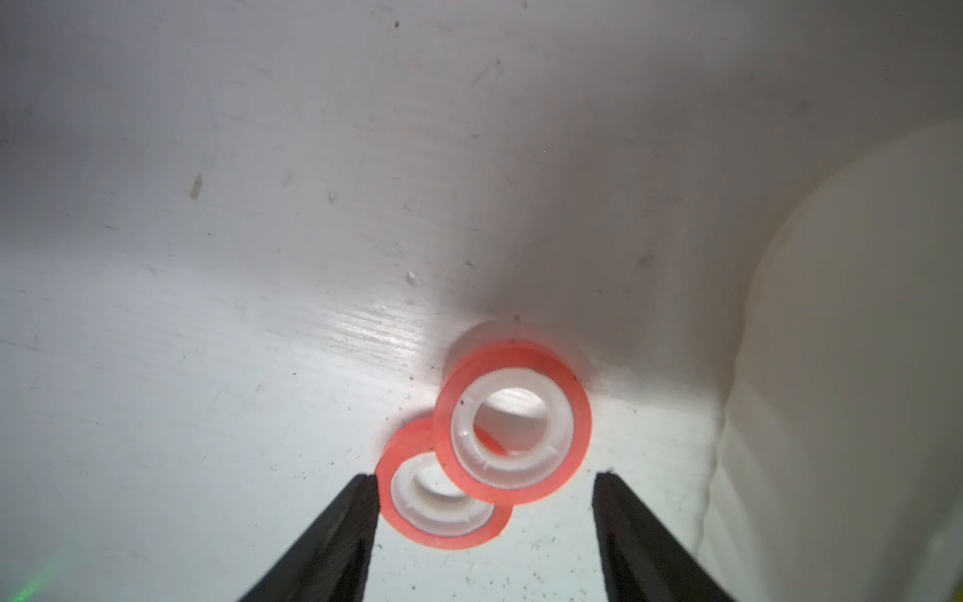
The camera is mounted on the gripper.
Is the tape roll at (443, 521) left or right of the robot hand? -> left
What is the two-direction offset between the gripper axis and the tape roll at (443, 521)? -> left 0.016 m, down 0.053 m
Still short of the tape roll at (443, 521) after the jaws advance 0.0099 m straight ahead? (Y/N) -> Y
